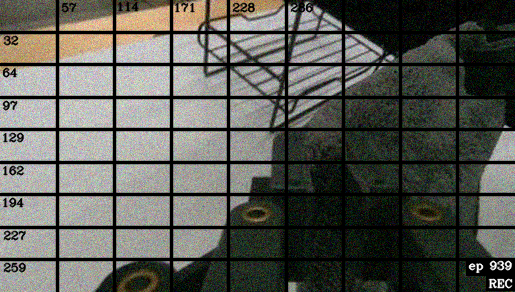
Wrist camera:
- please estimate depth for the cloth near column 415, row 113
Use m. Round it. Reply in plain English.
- The range from the camera to the cloth near column 415, row 113 is 0.14 m.
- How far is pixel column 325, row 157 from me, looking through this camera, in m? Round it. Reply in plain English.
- Measured from the camera, pixel column 325, row 157 is 0.09 m away.
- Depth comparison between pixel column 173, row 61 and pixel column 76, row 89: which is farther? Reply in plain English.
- Seen from the camera, of pixel column 173, row 61 and pixel column 76, row 89 the further one is pixel column 173, row 61.
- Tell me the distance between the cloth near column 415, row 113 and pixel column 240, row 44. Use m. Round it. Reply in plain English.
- Going straight from the cloth near column 415, row 113 to pixel column 240, row 44 covers 0.34 m.
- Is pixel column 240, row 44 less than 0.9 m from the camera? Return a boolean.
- true
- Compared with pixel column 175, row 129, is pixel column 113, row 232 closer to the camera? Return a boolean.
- true
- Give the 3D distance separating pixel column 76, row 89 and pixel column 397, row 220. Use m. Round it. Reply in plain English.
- The 3D distance between pixel column 76, row 89 and pixel column 397, row 220 comes to 0.35 m.
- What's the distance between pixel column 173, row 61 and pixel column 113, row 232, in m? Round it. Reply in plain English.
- The real-world distance between pixel column 173, row 61 and pixel column 113, row 232 is approximately 0.22 m.
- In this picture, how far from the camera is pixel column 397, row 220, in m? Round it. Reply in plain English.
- From the lens, pixel column 397, row 220 is about 0.07 m away.
